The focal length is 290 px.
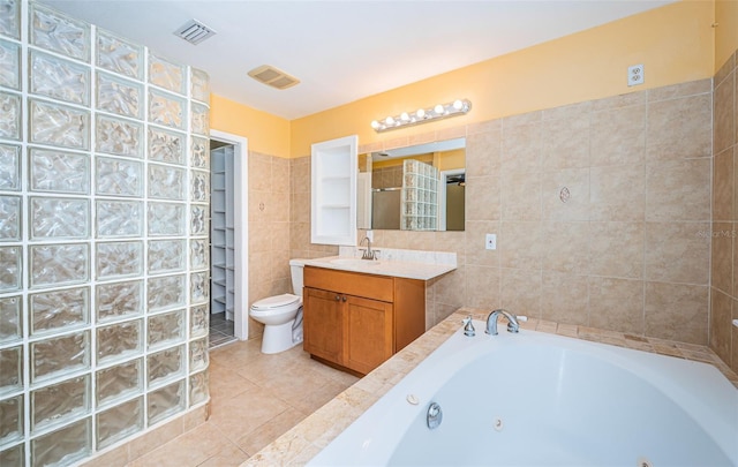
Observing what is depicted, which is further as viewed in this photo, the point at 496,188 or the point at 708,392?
the point at 496,188

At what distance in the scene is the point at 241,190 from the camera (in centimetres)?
286

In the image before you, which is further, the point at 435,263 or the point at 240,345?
the point at 240,345

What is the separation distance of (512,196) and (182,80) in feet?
6.75

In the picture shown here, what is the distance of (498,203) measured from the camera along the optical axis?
6.55 feet

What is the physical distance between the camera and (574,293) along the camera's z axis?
5.76ft

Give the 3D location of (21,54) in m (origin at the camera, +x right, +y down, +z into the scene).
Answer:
(-1.33, -0.69, 1.13)

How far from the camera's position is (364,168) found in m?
2.68

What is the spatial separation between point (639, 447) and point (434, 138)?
2.01m

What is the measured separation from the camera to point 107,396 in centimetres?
137

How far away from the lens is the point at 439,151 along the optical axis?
2.24 meters

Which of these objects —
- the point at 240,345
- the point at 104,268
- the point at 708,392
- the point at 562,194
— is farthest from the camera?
the point at 240,345

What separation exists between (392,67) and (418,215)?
3.65 ft

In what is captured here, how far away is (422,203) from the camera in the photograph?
236 centimetres

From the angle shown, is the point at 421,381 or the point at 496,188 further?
the point at 496,188

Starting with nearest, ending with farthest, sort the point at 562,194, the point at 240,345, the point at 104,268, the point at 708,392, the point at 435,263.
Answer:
the point at 708,392, the point at 104,268, the point at 562,194, the point at 435,263, the point at 240,345

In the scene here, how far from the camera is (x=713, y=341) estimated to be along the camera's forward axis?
55.7 inches

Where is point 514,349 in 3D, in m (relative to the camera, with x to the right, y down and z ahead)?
(0.74, 0.59, 1.50)

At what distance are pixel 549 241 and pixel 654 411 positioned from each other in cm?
93

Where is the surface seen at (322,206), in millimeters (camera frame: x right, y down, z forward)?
(-477, -271, 3012)

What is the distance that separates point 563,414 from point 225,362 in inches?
94.7

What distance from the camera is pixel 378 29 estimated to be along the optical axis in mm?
1744

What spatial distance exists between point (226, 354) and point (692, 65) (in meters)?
3.67
